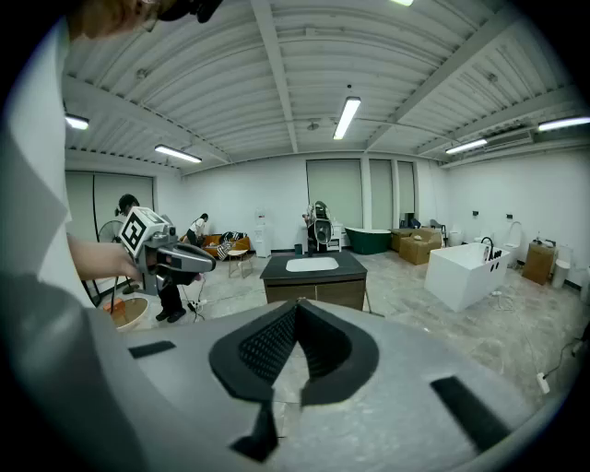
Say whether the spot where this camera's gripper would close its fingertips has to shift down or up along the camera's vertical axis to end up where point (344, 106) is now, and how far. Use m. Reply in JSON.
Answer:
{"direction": "up", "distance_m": 1.737}

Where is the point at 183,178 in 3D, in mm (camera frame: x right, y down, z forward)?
(-3905, -1868, 3939)

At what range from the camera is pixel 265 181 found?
3816 millimetres

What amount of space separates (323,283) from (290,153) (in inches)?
139.09

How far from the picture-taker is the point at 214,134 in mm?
2327

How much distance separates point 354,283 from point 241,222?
12.275 feet

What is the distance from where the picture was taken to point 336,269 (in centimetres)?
105.8

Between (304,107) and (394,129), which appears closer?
(304,107)

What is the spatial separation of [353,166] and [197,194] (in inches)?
195.90

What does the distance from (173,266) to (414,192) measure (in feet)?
18.00

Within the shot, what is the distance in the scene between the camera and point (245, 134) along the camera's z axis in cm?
259.8

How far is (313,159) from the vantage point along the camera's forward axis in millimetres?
3717

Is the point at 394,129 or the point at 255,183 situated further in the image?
the point at 255,183

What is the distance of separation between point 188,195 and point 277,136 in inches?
140.12

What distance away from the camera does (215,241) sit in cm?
385.4

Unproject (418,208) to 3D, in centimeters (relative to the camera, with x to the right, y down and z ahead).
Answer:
(384.5, -72.1, 352.7)

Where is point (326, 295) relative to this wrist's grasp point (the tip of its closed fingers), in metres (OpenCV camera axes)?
(0.254, 0.452, 0.927)

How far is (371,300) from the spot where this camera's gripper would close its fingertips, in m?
2.05

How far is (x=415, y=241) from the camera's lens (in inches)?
98.08

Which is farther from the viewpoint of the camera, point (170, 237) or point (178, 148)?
point (178, 148)

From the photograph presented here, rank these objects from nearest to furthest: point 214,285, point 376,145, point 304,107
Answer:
point 304,107
point 214,285
point 376,145

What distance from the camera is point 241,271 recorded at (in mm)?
2681

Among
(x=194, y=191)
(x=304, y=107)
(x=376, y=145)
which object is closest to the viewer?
(x=304, y=107)

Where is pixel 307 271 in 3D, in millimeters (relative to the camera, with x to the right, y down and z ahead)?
(94, 317, 1085)

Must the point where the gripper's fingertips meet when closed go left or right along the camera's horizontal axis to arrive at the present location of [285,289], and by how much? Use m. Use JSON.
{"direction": "left", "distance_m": 0.073}

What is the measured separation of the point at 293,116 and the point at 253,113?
0.73m

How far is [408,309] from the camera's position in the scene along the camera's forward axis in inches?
52.01
